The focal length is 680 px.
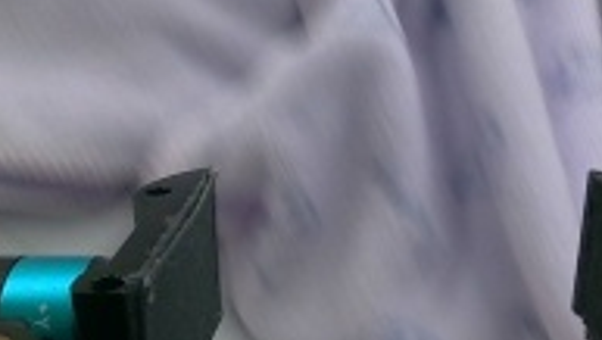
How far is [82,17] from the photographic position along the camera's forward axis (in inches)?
7.03

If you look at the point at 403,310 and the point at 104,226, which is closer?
the point at 403,310

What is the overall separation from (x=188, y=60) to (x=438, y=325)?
0.09m

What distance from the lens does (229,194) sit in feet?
0.50

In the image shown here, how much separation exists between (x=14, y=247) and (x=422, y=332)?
103 mm

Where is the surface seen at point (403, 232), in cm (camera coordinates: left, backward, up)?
(-2.2, -14.3, -1.3)

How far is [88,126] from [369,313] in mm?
83

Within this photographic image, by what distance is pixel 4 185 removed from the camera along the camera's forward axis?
16.8 cm

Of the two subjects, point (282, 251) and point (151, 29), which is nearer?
point (282, 251)

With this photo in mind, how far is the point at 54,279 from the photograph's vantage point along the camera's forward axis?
79 mm

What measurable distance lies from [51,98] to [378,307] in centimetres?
9.7

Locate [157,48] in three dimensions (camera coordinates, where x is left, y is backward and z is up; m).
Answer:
(0.037, -0.179, 0.031)

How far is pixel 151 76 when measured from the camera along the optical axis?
176 millimetres

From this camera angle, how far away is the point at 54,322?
0.254 feet

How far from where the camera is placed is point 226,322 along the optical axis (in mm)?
167

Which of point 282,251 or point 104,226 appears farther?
point 104,226

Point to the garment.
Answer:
(422, 126)

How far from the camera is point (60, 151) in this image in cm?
16.7
